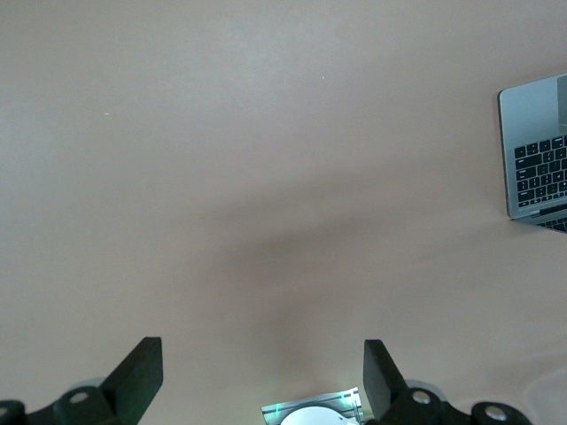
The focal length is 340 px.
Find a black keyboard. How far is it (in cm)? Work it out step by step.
Pixel: (542, 159)
Edges: (540, 141), (543, 201)
Span in the image = √((543 - 540)² + (201 - 141)²) = 60 px
Real span ≈ 9.9 cm
Depth = focal length · real span / span in the image = 340 · 9.9 / 60 = 56.1 cm
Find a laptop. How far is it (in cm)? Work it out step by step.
Pixel: (532, 108)
Edges: (532, 82), (532, 224)
Span in the image = 224 - 82 = 142 px
Real span ≈ 22.4 cm
Depth = focal length · real span / span in the image = 340 · 22.4 / 142 = 53.6 cm
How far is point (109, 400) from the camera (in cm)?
11.0
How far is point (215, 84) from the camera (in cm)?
50.5
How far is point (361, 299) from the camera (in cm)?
60.7
